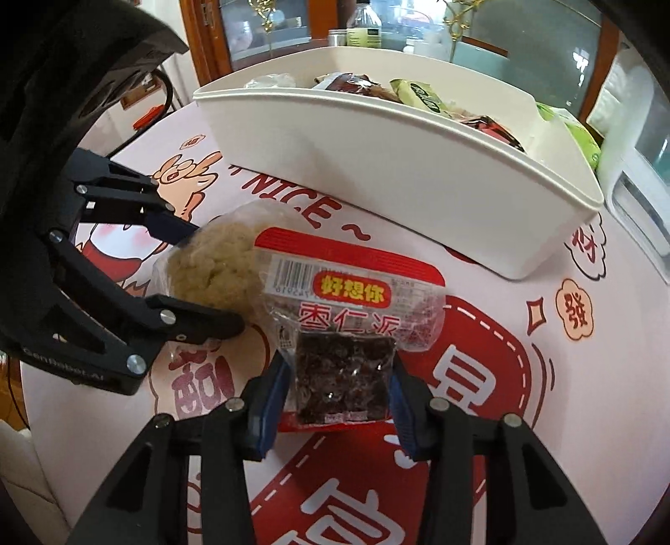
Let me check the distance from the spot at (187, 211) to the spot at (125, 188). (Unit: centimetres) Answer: 8.9 centimetres
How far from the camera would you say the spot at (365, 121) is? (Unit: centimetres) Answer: 11.4 centimetres
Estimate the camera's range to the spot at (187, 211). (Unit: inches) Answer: 7.8 inches
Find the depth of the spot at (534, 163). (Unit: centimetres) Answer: 7.7 centimetres
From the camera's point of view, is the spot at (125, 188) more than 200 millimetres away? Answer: nope
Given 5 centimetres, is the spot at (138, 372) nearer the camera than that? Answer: nope
